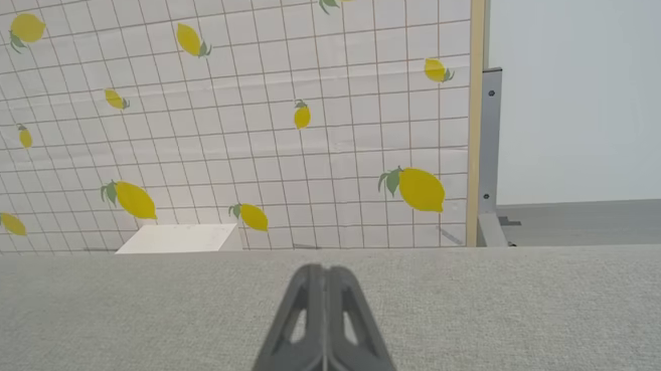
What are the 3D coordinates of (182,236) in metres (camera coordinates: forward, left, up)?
(0.946, 0.286, -0.101)

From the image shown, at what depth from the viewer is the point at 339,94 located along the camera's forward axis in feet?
2.740

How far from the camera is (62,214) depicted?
3.404 ft

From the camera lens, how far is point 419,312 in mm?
326

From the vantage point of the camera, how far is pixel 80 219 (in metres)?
1.036

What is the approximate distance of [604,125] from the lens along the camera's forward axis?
0.953m

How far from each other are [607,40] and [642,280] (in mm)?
688

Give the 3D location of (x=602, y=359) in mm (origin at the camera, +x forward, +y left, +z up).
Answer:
(273, -152, -97)

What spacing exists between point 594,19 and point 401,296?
2.505 feet

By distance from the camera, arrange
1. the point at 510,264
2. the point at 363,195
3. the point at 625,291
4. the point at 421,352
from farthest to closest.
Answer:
the point at 363,195, the point at 510,264, the point at 625,291, the point at 421,352

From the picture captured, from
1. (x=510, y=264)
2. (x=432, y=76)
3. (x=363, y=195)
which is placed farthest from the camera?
(x=363, y=195)

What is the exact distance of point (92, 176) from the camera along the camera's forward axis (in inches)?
38.77

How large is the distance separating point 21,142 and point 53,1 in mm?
300

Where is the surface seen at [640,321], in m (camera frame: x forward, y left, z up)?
(0.302, -0.190, -0.083)

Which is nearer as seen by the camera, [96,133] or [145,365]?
[145,365]

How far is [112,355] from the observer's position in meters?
0.314

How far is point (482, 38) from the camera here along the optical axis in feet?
2.523

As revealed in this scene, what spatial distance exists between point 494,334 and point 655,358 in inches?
3.33

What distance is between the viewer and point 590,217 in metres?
1.026

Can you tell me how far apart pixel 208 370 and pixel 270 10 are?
64.2cm

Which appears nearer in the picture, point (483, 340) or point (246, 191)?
point (483, 340)

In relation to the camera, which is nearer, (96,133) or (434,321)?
(434,321)

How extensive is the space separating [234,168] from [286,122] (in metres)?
0.138
